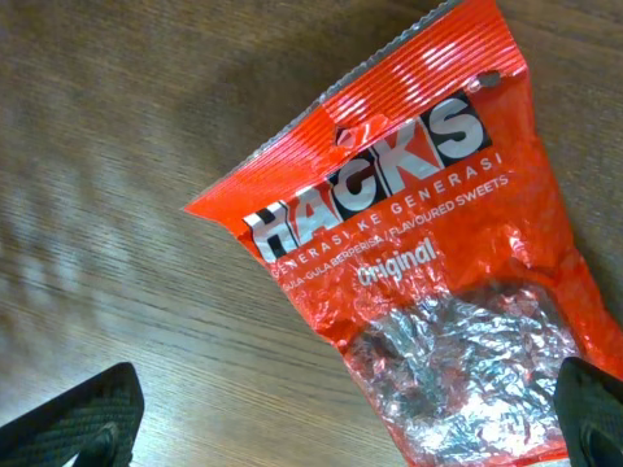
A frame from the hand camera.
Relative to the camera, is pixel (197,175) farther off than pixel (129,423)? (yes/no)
yes
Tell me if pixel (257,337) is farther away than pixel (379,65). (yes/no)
yes
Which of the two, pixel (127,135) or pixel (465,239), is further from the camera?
pixel (127,135)
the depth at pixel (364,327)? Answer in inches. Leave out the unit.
5.8
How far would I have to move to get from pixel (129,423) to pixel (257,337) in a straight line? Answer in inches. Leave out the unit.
4.2
